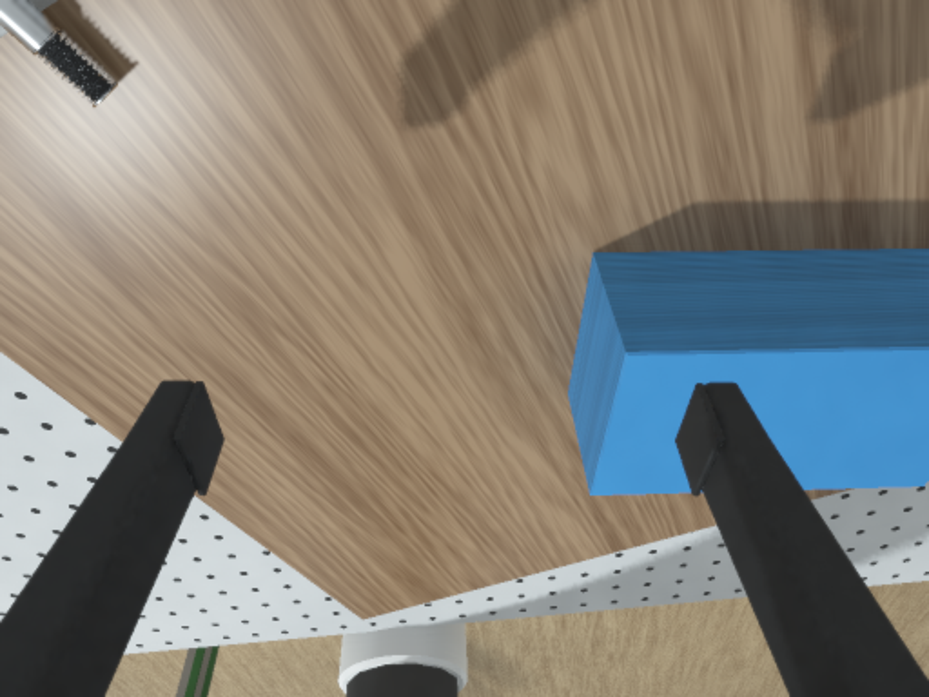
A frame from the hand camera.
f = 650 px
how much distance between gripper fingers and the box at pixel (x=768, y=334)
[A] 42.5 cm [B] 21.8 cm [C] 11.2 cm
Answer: [C]
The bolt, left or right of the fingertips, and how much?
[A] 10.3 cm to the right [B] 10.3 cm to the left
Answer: [B]
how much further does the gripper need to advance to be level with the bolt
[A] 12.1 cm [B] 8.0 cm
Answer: [B]
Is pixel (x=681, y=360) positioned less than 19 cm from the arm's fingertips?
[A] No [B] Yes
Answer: [B]
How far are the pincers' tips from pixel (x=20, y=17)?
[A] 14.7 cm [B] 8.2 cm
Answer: [A]
